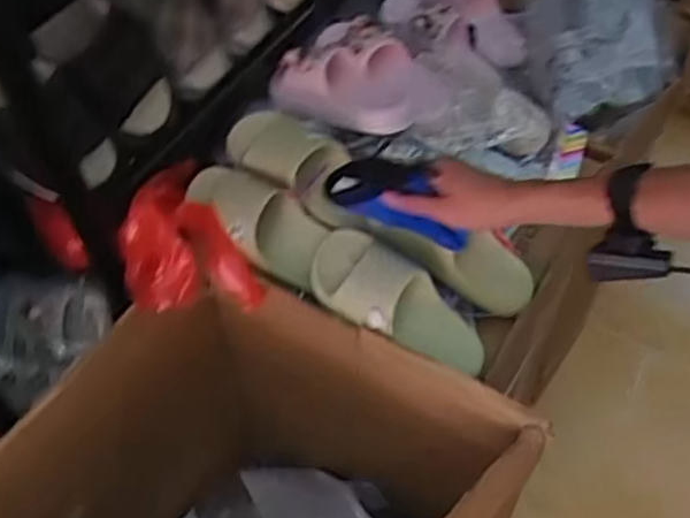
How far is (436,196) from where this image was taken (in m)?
0.722

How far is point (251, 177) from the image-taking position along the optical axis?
0.881 metres

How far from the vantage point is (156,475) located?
1.253m

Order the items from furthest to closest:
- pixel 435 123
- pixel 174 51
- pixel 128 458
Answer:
pixel 128 458, pixel 435 123, pixel 174 51

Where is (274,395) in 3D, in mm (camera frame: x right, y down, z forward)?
(-106, 207, 1120)

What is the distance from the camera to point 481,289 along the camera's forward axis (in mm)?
997

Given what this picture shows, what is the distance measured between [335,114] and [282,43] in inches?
5.99

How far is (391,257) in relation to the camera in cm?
87.9

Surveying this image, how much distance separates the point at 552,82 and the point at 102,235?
741 mm

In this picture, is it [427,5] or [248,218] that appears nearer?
[248,218]

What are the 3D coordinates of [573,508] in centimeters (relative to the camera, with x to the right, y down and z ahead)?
(52.6, 57.3, 164.1)

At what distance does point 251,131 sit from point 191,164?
88 millimetres

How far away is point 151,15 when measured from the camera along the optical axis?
0.888 m

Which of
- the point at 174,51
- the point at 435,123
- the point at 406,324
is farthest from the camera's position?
the point at 435,123

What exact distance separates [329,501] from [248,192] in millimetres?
565

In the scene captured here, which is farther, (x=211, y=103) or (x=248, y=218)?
(x=211, y=103)

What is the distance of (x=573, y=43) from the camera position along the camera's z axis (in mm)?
1217

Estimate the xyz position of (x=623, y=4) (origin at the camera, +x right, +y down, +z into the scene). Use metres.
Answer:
(0.454, -0.413, 1.200)

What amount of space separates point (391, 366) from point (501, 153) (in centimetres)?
37.7

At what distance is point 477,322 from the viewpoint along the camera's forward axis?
888mm

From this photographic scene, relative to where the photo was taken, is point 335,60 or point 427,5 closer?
point 335,60

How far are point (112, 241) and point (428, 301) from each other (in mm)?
375

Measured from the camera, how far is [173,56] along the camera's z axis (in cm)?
92.8
